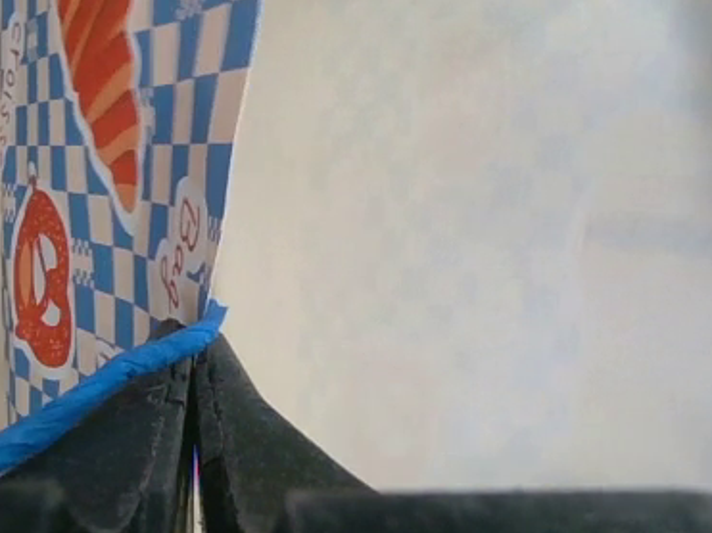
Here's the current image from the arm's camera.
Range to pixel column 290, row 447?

approx. 89 mm

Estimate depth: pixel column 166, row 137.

approx. 134 mm

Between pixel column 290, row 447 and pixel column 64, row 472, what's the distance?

approx. 24 mm

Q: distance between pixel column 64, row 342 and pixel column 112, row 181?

approx. 45 mm

